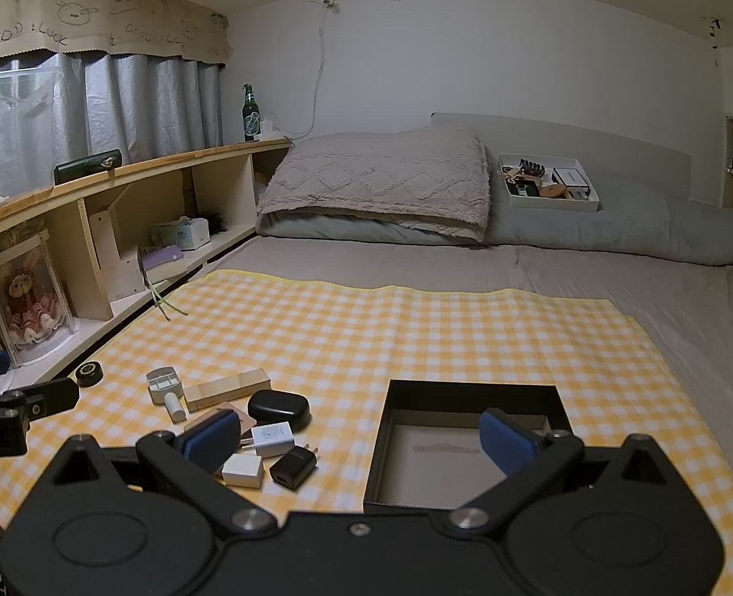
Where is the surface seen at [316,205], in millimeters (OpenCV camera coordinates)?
(-151, -283, 1104)

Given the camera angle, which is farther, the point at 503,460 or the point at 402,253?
the point at 402,253

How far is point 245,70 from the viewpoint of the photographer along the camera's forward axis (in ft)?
4.363

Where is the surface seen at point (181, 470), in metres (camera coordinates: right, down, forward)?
(-0.040, 0.036, 0.066)

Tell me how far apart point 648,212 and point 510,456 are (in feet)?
4.375

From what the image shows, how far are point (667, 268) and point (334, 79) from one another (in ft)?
4.577

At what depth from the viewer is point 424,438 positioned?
1.373 feet

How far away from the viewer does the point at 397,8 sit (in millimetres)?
1133

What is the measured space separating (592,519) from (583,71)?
1.620 m

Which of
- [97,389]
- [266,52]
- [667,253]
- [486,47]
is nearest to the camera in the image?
[97,389]

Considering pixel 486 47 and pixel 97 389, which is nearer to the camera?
pixel 97 389

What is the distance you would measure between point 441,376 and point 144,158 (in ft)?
3.770

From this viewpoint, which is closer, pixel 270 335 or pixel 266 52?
pixel 270 335

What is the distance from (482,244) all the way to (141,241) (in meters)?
1.059

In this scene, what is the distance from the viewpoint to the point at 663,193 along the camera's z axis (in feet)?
3.500

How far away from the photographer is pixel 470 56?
116.9 centimetres

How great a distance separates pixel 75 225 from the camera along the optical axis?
1.754ft

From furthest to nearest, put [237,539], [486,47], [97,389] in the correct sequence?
[486,47] → [97,389] → [237,539]

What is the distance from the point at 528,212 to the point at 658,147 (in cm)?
80.9

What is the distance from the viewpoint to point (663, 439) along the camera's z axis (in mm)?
352

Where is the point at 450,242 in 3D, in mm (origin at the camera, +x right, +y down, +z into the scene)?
(254, -170, 1098)

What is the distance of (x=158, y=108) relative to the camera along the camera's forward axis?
106.0 cm

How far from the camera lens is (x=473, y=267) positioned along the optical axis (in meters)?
0.943
